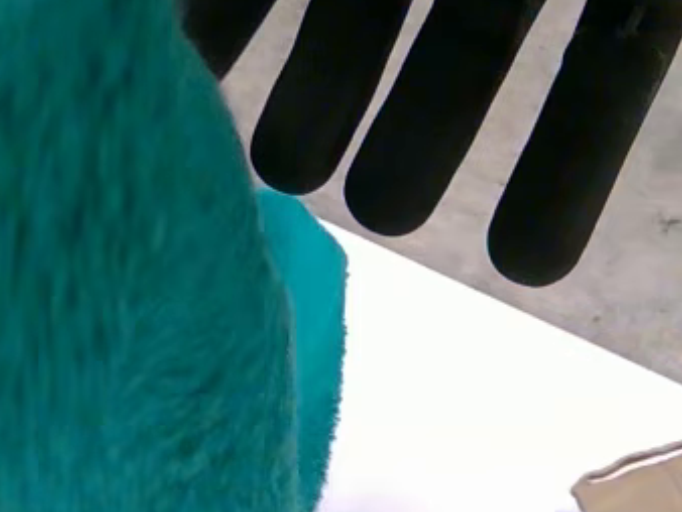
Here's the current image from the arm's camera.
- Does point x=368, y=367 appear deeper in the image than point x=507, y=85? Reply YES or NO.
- NO
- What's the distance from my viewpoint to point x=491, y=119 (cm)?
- About 60.4 cm
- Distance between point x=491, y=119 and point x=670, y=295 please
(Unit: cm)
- About 18.7 cm
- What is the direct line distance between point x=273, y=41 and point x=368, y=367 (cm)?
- About 30.7 cm
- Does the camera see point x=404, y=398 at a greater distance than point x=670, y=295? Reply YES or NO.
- NO
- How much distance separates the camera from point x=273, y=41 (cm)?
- About 62.9 cm
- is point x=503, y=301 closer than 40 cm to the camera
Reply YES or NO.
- NO
